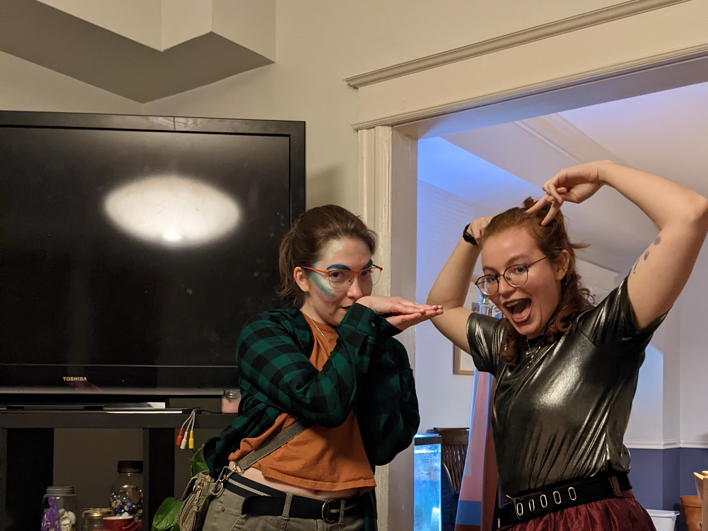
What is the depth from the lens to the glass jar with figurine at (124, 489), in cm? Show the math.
Edges: (132, 460), (129, 515)
Real size parallel to the image plane ≈ 15.5 cm
Apparent size = √((132 − 129)² + (515 − 460)²) = 55 px
Focal length ≈ 810 px
Depth = focal length × real size / apparent size = 810 × 15.5 / 55 = 228.3 cm
